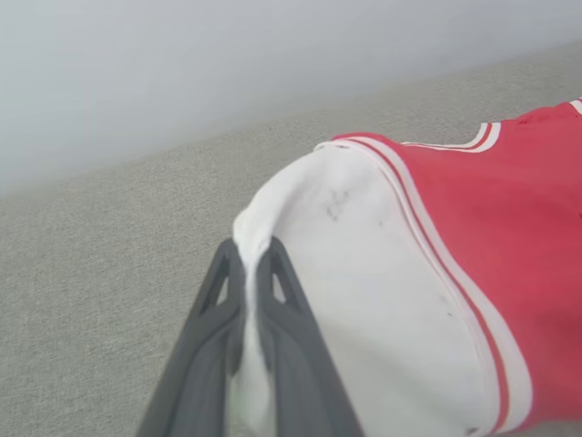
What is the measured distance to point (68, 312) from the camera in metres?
0.264

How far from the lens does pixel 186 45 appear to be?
51.5 cm

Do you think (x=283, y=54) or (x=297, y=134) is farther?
(x=283, y=54)

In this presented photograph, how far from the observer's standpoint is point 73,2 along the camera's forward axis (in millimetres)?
445

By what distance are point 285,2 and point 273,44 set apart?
53 millimetres

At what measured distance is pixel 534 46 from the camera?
67.9 cm

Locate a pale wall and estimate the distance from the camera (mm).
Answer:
(71, 39), 469 mm

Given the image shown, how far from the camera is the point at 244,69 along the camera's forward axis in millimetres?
558

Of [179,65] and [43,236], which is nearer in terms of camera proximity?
[43,236]

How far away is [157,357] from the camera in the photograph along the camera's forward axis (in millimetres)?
235

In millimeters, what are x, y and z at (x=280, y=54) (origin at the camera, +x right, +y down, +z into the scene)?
(-16, -224, 561)

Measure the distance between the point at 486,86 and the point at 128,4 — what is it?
15.88 inches

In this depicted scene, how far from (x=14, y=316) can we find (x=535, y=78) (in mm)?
504

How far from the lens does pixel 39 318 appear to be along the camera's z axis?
263mm

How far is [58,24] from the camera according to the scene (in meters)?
0.453

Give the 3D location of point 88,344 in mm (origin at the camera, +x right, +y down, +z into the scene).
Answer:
(-125, 78, 245)

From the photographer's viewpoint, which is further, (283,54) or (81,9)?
(283,54)

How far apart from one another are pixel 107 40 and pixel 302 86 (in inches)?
10.59
